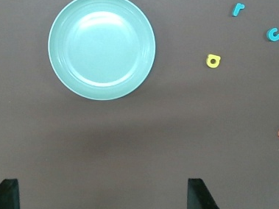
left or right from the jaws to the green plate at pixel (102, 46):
left
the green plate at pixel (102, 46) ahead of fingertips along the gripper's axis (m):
0.390
